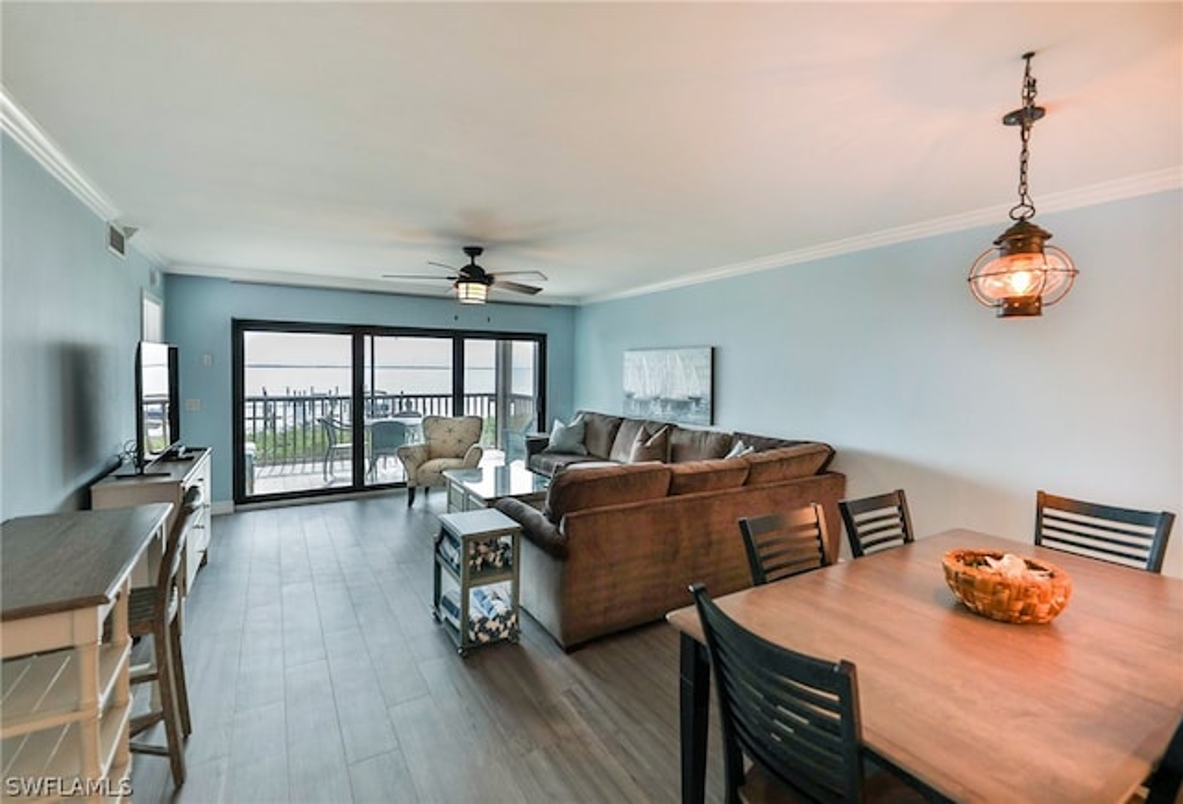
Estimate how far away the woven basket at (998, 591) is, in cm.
157.3
